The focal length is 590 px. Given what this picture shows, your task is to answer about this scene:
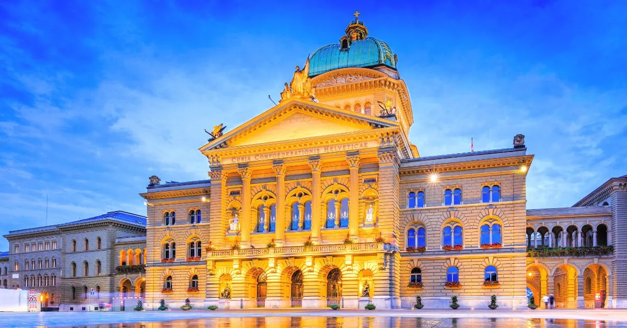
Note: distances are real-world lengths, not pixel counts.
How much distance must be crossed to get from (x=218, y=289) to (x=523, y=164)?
33.6 m

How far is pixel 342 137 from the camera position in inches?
2377

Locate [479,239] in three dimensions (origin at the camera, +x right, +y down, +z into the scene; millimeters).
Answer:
(16502, 7510, 59031)

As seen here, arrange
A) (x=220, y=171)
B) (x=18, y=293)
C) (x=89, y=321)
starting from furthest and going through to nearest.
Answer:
1. (x=220, y=171)
2. (x=18, y=293)
3. (x=89, y=321)

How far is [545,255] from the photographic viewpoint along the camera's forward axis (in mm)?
61188

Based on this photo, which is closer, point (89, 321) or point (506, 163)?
point (89, 321)

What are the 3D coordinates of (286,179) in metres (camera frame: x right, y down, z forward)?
(-2.96, 1.66, 63.97)

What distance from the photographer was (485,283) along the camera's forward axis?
57594 millimetres

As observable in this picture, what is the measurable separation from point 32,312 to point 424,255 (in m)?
37.2

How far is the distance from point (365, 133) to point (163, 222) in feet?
94.1

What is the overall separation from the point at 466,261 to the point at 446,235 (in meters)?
3.35

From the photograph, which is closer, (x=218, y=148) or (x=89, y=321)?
(x=89, y=321)

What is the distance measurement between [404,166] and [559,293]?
27.4 metres

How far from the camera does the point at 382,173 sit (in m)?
58.6

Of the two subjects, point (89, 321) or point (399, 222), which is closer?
point (89, 321)

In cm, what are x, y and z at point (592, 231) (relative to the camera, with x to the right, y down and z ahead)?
(2882, 693, 6125)

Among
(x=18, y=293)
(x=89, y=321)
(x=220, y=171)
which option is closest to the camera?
(x=89, y=321)

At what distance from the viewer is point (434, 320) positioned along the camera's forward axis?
111ft

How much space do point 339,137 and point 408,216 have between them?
10983mm

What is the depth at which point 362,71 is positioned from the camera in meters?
76.8

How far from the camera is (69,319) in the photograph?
116ft

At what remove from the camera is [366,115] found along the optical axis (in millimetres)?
59531

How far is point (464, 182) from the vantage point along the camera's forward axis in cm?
6047
